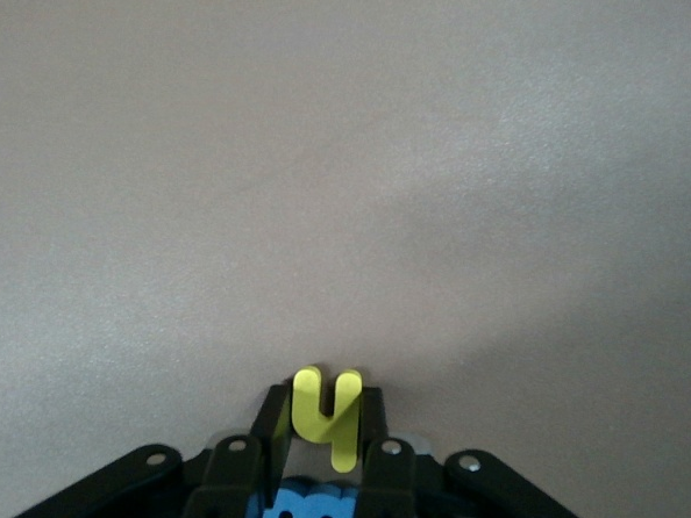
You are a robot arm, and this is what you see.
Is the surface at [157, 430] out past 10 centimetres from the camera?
yes
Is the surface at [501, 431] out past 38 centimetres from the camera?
no
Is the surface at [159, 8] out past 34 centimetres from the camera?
no
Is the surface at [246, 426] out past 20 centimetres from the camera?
no
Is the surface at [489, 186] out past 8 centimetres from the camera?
yes
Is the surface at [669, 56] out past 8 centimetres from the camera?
yes
